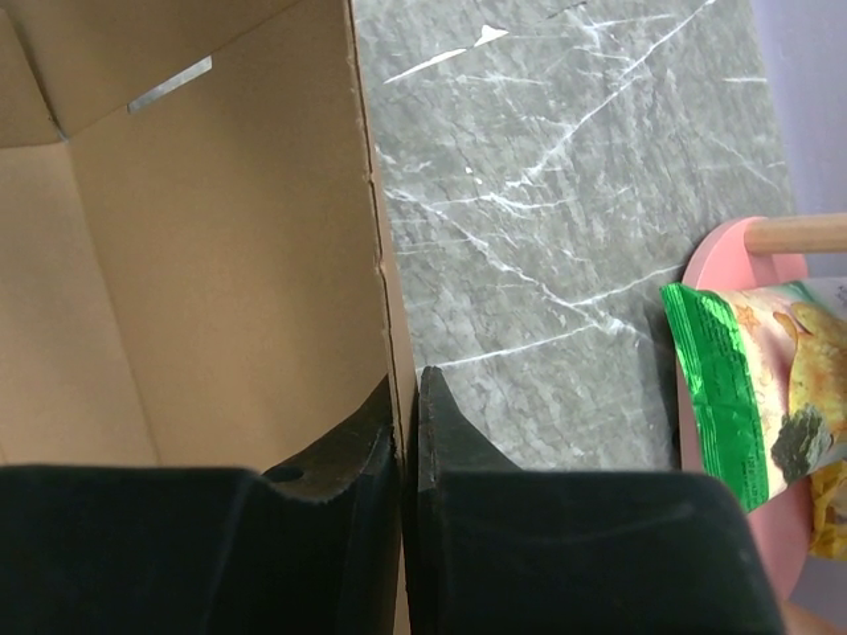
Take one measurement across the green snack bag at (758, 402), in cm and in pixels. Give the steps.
Physical size ≈ 15.5 cm
Opposite edges: (754, 289), (762, 502)
Size in the image = √((762 - 754)² + (502 - 289)²) = 213 px
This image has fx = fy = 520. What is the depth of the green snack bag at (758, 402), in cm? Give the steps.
Depth = focal length · physical size / size in the image = 520 · 15.5 / 213 = 37.8 cm
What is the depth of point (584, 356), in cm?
40.2
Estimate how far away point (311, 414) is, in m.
0.193
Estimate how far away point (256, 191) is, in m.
0.185
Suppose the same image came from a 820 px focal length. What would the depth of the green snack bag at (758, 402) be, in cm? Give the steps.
Depth = focal length · physical size / size in the image = 820 · 15.5 / 213 = 59.7 cm
